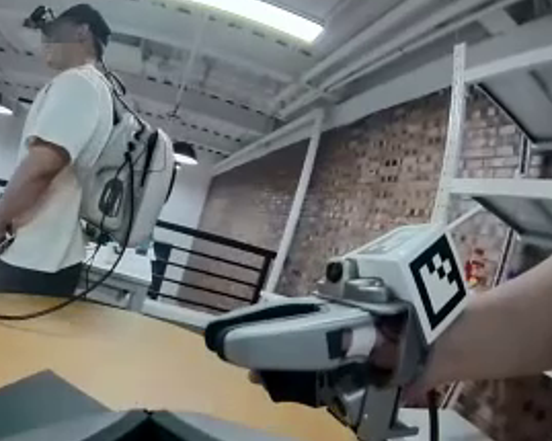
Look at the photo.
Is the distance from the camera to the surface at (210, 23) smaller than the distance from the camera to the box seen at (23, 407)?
No.
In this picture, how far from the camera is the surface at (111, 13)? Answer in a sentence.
It's 2.31 m away.
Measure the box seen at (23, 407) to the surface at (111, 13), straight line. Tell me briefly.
About 3.19 m, straight-line.
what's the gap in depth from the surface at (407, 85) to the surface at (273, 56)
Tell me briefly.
0.41 m farther.
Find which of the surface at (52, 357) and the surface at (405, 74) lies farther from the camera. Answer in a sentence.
I think the surface at (405, 74).
